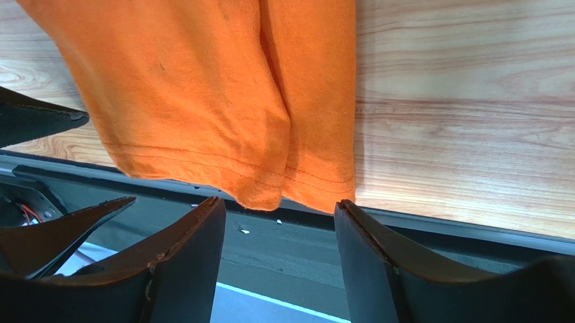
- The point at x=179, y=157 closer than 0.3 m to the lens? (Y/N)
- Y
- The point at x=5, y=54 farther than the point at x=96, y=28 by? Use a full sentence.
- Subtracting the depth of the point at x=96, y=28 from that of the point at x=5, y=54 gives 0.057 m.
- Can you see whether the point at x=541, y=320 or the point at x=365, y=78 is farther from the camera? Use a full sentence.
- Depth comparison of the point at x=541, y=320 and the point at x=365, y=78: the farther is the point at x=365, y=78.
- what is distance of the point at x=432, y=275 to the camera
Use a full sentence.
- Seen from the camera, the point at x=432, y=275 lies at a depth of 0.063 m.
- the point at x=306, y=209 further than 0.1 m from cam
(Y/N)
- Y
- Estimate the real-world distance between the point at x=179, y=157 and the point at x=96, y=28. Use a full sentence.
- The point at x=179, y=157 and the point at x=96, y=28 sit about 0.076 m from each other.
